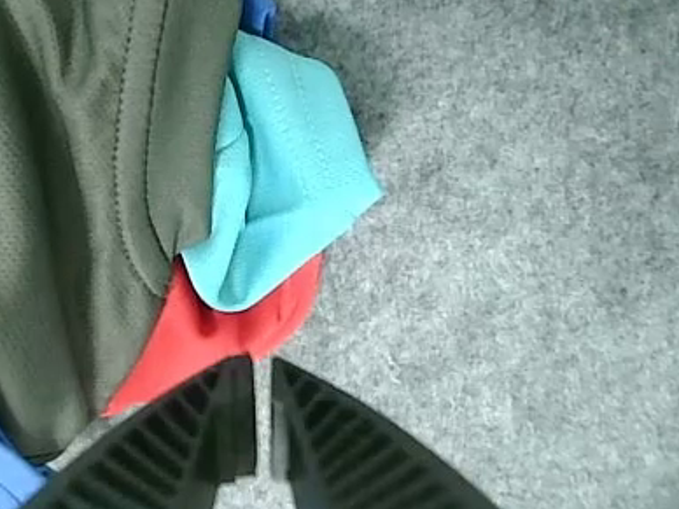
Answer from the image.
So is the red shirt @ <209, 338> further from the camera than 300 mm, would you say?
nope
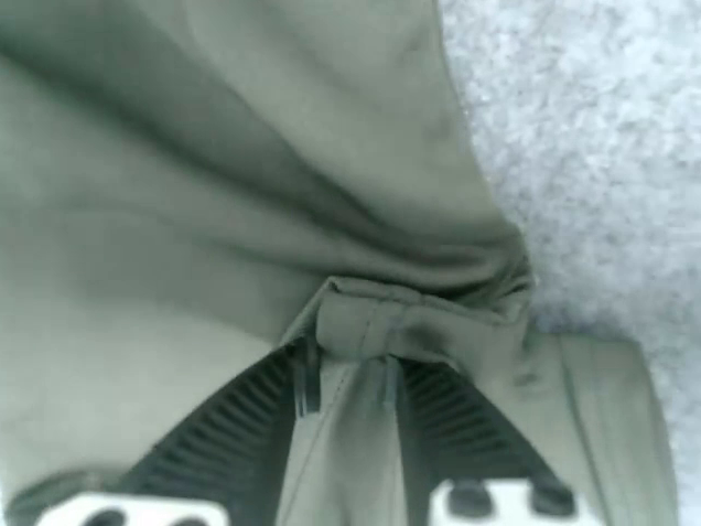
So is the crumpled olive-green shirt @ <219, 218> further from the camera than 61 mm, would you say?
yep
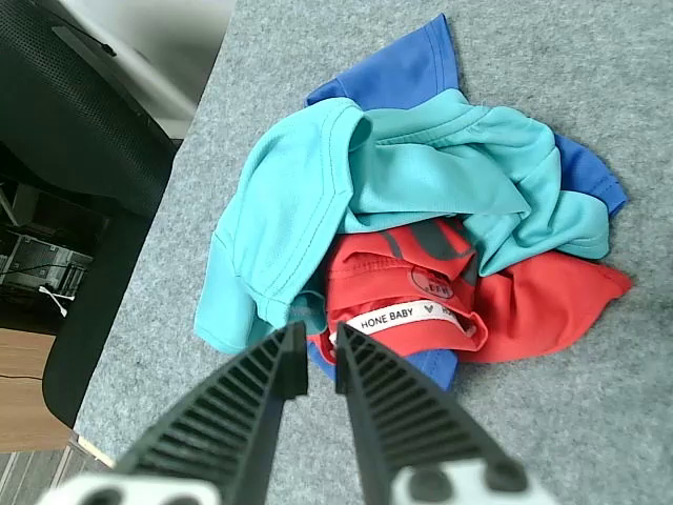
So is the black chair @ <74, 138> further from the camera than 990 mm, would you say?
nope
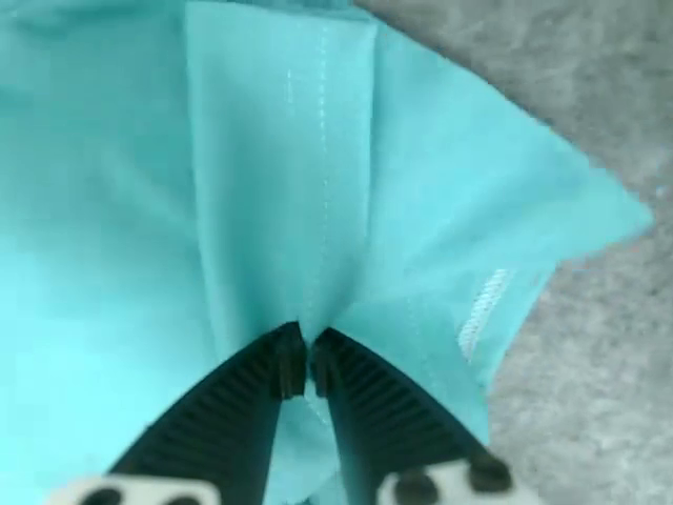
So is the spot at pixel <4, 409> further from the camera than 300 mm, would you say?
nope
